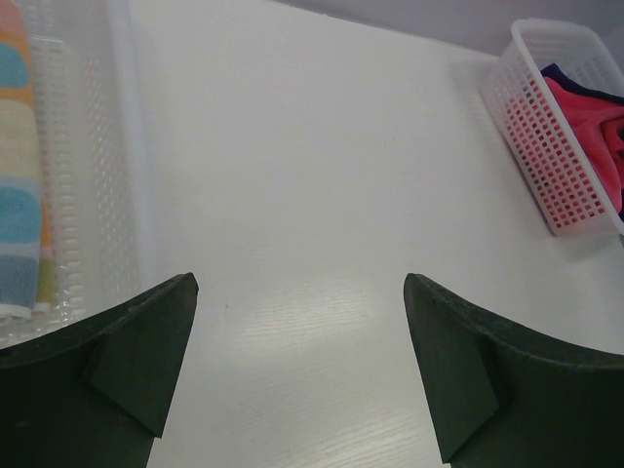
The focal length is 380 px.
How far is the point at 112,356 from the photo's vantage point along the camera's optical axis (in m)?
0.089

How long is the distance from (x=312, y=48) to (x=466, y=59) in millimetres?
308

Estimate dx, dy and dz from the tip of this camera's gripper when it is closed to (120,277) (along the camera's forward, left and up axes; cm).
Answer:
(11.3, 12.9, -1.0)

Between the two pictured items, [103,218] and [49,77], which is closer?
[103,218]

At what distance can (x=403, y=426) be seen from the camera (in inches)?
14.52

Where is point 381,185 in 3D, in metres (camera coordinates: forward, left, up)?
(0.461, -0.081, 0.065)

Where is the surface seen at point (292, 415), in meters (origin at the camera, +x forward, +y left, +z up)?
(0.327, 0.019, -0.152)

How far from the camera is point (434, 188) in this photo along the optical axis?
19.67 inches

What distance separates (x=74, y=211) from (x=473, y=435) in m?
0.325

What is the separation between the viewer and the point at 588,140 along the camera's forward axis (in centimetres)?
52.1

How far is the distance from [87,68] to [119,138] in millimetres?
127

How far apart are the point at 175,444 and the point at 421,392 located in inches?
9.40

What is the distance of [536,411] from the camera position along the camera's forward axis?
63 mm

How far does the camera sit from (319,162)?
0.431m

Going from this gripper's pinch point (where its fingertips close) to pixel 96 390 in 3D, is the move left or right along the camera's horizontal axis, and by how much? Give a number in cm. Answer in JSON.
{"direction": "left", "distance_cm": 4.2}

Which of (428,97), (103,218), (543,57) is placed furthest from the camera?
(543,57)

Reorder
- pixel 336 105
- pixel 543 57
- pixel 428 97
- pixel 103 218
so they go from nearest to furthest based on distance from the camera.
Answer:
pixel 103 218, pixel 336 105, pixel 428 97, pixel 543 57

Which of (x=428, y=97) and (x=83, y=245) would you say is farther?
(x=428, y=97)

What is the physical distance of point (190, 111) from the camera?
0.383m

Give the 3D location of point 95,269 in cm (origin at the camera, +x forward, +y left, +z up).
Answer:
(29.7, 17.2, -2.4)

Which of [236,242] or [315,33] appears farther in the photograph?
[315,33]

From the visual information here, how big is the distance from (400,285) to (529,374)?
1.196 ft

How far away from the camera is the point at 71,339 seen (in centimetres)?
8.3

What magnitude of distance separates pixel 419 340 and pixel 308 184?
0.989 feet

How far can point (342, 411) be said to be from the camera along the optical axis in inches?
13.68

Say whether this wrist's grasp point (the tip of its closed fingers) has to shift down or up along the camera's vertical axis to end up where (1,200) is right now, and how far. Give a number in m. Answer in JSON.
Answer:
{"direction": "up", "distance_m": 0.042}

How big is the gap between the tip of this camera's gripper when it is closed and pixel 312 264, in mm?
235
